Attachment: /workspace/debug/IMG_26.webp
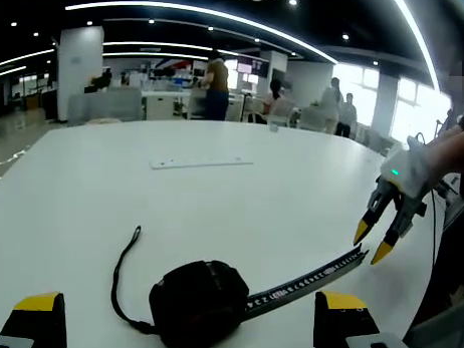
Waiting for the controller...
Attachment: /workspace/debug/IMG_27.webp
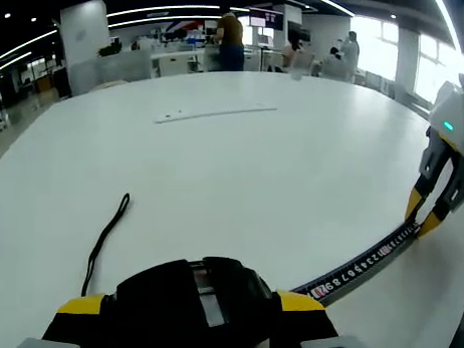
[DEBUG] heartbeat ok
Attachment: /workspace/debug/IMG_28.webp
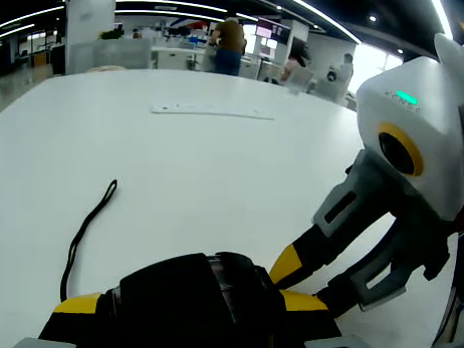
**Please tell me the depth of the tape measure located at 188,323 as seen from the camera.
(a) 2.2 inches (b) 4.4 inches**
a

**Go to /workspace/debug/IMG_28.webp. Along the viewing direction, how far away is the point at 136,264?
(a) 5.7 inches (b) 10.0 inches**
a

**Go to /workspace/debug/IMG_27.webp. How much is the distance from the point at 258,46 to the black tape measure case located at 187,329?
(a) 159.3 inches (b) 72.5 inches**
a

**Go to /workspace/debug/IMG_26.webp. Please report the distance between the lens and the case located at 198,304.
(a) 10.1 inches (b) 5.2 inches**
b

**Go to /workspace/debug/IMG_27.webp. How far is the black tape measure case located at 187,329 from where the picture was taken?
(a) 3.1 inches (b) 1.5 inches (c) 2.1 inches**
c

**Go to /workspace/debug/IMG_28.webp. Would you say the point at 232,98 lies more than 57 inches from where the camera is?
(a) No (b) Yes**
a

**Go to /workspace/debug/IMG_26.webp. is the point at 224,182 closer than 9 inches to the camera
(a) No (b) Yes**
a

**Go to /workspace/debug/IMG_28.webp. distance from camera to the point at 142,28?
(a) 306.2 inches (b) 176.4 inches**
b

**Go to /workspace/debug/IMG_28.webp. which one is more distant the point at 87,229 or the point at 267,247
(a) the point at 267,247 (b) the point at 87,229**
a

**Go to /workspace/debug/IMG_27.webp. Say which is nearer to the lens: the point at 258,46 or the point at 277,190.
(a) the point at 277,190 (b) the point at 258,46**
a

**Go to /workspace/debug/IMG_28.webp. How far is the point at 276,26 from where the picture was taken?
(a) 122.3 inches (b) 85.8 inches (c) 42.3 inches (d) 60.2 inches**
a

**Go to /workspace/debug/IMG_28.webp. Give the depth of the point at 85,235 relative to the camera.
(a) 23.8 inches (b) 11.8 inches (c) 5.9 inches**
c

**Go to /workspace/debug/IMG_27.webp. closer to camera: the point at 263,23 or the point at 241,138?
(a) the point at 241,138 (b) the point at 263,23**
a

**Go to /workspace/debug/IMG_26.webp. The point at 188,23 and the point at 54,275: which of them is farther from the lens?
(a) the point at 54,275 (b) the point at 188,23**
b

